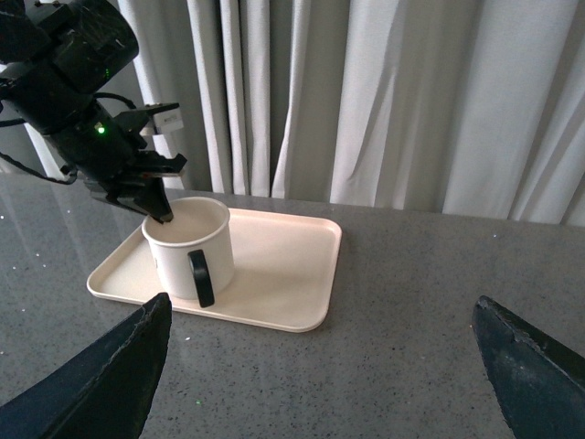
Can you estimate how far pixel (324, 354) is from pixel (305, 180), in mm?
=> About 344 mm.
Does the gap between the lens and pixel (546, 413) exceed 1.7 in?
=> yes
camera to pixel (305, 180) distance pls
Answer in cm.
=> Depth: 64.6 cm.
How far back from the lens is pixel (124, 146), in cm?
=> I'd say 34.1 cm.
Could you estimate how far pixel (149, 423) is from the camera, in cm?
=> I'd estimate 31.4 cm.
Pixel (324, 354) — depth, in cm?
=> Around 37.5 cm.
